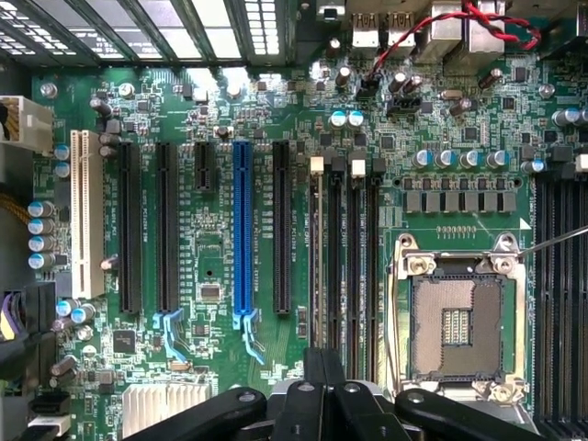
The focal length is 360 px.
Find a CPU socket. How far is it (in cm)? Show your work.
Pixel: (460, 317)
Endpoints: (456, 379), (458, 275)
Size in pixels = √((458 - 456)² + (379 - 275)²) = 104 px
Physical size ≈ 5.8 cm
Distance = focal length · physical size / size in pixels = 360 · 5.8 / 104 = 20.1 cm
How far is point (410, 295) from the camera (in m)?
0.199
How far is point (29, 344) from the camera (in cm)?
15.0
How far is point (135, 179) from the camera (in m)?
0.194
